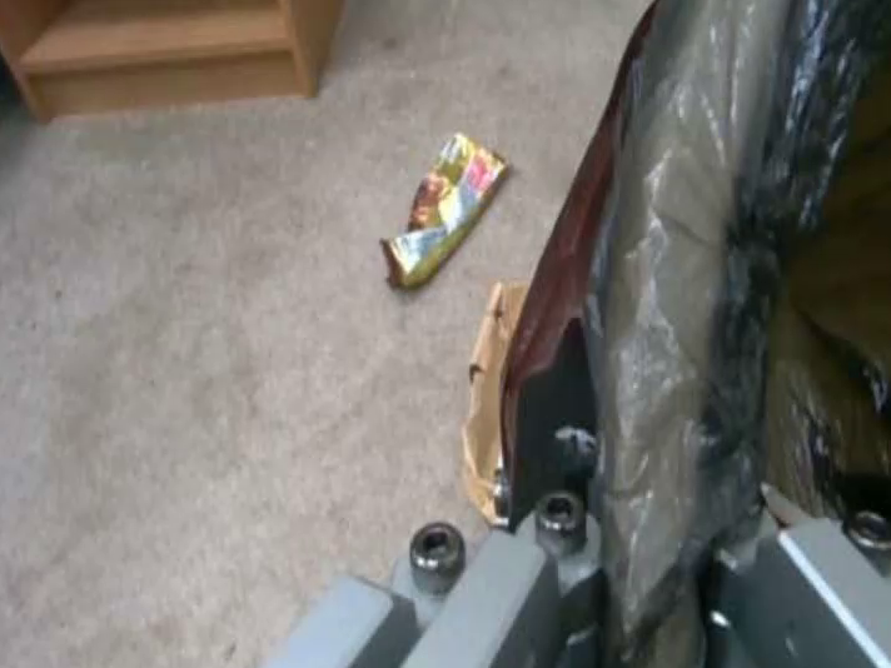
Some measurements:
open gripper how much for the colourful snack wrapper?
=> 66 millimetres
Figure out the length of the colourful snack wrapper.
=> 185 millimetres
